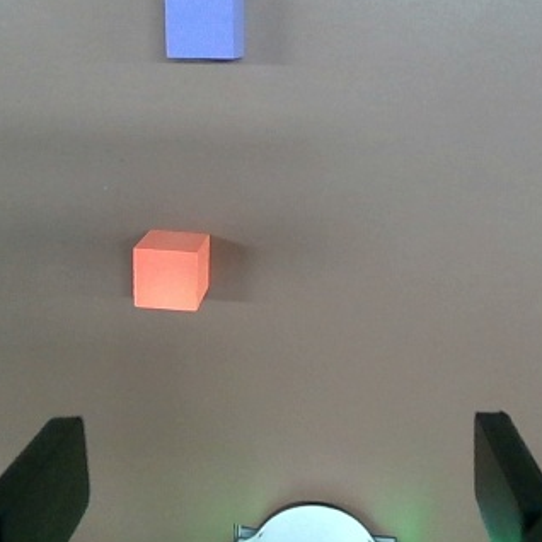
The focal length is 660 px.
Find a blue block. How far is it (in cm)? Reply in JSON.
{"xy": [205, 16], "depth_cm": 56.8}
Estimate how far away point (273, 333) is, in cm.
70.1
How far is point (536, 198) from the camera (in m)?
0.653
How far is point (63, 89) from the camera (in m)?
0.650
